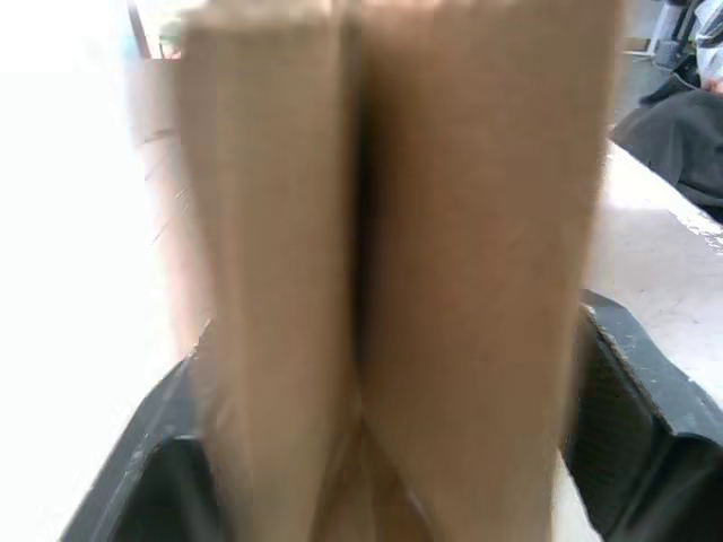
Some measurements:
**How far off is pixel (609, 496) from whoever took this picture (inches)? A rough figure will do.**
The depth is 3 inches.

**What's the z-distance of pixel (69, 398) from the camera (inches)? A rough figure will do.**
Pixel (69, 398) sits about 7 inches away.

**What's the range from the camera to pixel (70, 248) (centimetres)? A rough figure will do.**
I'd say 25 centimetres.

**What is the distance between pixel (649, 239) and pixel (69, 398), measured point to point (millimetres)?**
304 millimetres

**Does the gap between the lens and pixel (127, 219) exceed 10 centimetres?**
Yes

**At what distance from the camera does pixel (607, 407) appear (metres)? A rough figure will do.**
About 0.07 metres.

